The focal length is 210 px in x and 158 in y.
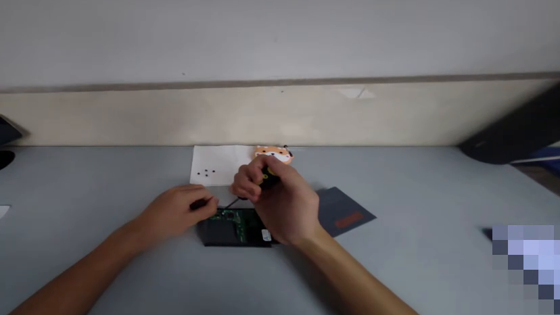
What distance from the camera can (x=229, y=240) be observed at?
309 mm

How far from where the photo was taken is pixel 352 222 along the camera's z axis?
361 mm

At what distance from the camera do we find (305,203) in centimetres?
23.0

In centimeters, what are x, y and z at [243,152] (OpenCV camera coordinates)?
(-7.3, -1.3, 44.2)

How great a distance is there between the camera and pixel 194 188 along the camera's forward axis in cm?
30.2

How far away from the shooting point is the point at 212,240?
0.297m

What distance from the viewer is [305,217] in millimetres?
234

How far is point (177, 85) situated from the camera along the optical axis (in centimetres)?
29.9

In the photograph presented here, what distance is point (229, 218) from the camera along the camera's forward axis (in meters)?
0.332

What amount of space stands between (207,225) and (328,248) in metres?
0.150

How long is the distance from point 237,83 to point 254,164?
0.627 feet

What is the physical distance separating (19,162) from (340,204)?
634 millimetres

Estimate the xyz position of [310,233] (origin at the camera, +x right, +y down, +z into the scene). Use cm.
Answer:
(2.4, 9.6, 24.1)

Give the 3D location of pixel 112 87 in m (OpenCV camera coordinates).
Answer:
(-0.257, -0.149, 0.259)

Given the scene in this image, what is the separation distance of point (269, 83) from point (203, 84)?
0.107m

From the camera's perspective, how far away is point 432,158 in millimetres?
550
